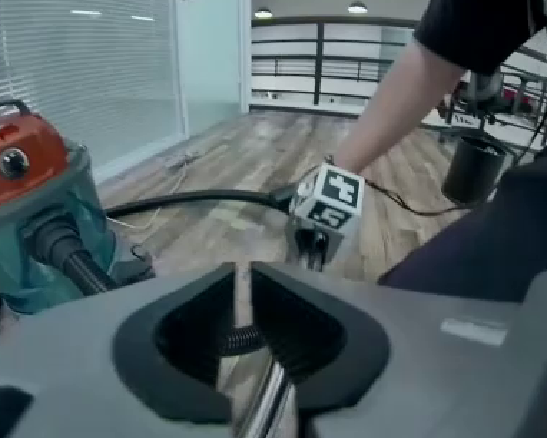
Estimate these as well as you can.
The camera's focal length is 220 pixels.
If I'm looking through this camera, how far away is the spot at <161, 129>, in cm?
Approx. 103.7 centimeters

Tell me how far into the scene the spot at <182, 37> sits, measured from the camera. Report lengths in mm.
Approx. 886 millimeters

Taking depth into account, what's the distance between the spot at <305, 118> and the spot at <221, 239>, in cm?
Approx. 154.2 centimeters

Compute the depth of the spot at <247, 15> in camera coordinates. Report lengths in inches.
Approx. 54.2 inches

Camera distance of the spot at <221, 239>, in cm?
Approx. 62.6 centimeters

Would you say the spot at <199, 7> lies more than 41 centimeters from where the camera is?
Yes

